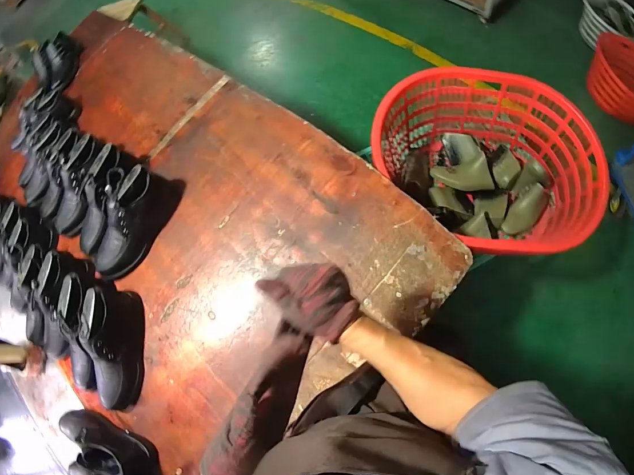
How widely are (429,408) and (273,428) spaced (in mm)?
182

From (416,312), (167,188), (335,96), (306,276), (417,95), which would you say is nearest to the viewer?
(306,276)

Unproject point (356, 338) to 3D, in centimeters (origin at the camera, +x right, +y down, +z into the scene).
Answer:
(4.7, 11.9, 40.5)

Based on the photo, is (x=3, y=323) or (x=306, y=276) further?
(x=3, y=323)

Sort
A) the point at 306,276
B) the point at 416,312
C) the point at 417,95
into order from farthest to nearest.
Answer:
the point at 417,95
the point at 416,312
the point at 306,276

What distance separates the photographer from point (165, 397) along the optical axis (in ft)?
2.223

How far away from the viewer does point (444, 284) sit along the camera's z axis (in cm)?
66.0

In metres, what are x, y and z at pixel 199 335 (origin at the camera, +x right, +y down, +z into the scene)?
(-0.250, 0.212, 0.709)

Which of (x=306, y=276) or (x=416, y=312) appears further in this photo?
(x=416, y=312)

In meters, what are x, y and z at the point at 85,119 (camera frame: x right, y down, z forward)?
(-0.758, -0.396, 0.937)

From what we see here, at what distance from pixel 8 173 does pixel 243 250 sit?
3.541 ft

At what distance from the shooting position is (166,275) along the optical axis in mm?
748

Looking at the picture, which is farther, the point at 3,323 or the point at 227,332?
the point at 3,323

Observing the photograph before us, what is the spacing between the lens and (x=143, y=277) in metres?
0.757

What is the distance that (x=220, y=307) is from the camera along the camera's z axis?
0.714 m

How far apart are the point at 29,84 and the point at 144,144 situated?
35.95 inches

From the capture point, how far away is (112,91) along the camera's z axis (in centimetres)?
94.2

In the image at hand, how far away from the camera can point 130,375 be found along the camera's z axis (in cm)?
66.5

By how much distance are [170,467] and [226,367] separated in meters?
0.299

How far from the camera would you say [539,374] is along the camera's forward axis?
120.5 cm

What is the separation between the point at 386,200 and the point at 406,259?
0.130m

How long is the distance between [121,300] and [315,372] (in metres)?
0.438

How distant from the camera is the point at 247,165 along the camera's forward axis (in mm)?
788
